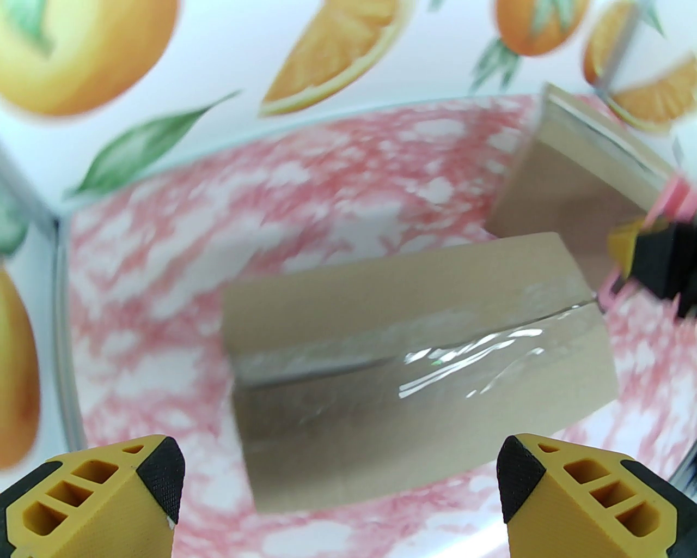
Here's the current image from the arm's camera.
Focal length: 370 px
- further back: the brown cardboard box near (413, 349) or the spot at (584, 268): the spot at (584, 268)
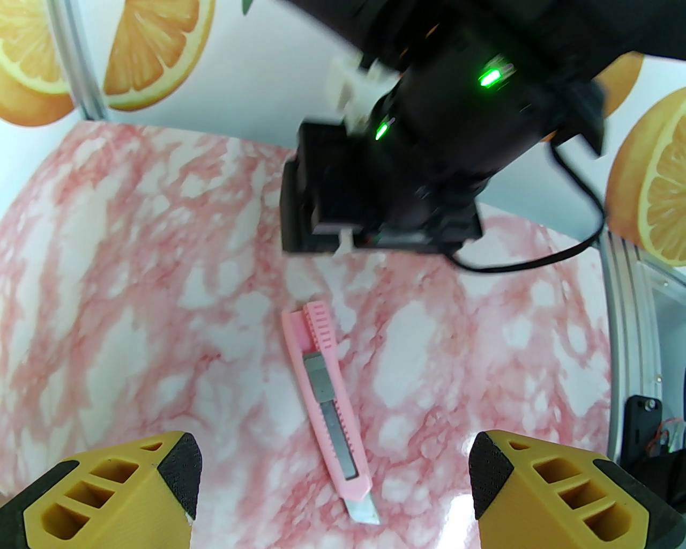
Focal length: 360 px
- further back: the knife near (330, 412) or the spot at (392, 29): the knife near (330, 412)
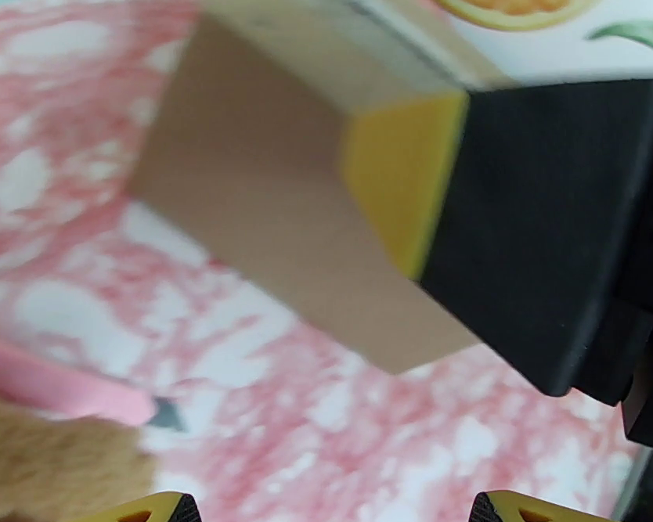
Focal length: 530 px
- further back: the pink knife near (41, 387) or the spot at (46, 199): the spot at (46, 199)
